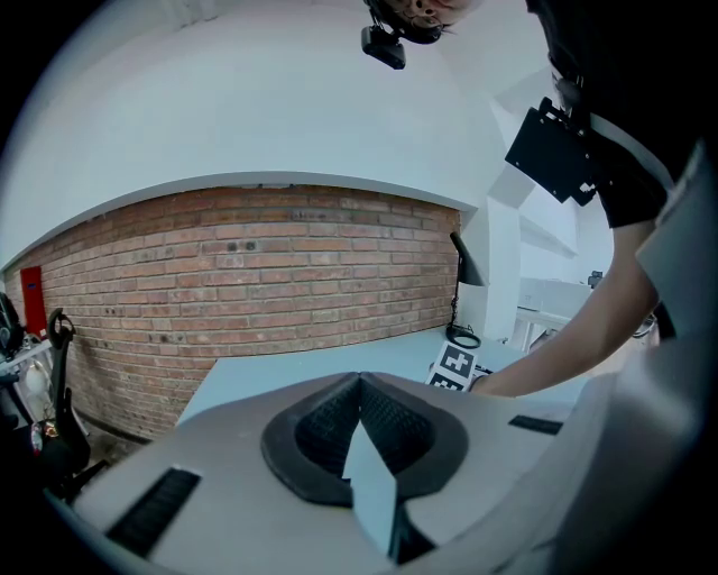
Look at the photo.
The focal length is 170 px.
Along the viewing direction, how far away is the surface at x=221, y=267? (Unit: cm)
Approximately 53.2 centimetres.
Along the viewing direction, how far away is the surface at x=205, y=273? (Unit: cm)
Approximately 51.3 centimetres.
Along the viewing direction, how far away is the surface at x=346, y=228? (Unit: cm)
Approximately 66.6 centimetres.
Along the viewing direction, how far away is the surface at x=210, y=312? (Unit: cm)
Approximately 53.3 centimetres.
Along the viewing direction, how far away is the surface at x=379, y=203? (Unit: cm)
Approximately 69.8 centimetres.
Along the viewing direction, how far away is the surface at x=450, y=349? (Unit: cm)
Approximately 26.3 centimetres.
